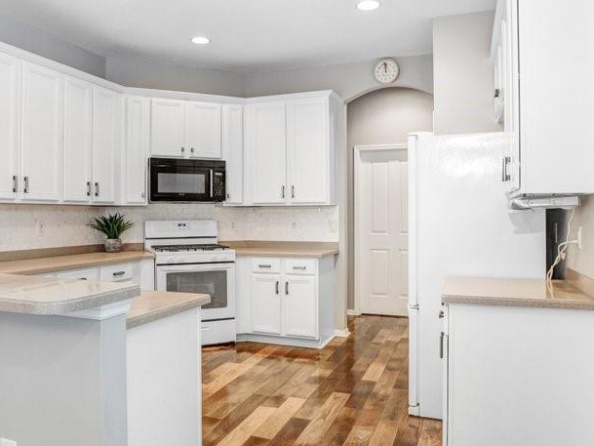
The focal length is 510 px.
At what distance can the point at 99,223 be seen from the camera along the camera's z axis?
4644 mm

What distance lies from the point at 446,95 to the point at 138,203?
2806mm

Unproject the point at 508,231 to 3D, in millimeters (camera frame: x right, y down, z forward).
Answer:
(1183, 48, 2941)

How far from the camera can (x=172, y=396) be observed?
2.00 meters

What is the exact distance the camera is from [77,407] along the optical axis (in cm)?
164

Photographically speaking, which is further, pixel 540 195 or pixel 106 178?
pixel 106 178

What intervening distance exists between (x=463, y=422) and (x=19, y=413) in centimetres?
181

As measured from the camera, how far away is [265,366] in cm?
412

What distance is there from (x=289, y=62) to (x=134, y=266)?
98.7 inches

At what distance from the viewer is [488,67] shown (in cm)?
384

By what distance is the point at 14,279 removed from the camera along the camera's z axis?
6.12ft

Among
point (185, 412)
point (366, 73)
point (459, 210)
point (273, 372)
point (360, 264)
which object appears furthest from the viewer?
point (360, 264)

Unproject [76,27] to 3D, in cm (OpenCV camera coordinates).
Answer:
(-177, -157, 403)

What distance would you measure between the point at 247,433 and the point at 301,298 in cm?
193

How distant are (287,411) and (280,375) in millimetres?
724

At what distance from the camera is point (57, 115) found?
387 centimetres

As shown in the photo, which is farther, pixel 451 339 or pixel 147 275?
pixel 147 275

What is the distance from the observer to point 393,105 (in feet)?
19.1

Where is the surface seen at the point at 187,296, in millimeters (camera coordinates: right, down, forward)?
(-455, 303, 2125)

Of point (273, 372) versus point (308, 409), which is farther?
point (273, 372)

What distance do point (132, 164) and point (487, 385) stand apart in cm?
352

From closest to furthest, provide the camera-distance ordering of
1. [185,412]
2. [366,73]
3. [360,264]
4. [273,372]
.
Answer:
[185,412] < [273,372] < [366,73] < [360,264]

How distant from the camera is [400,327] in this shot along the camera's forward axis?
555 cm
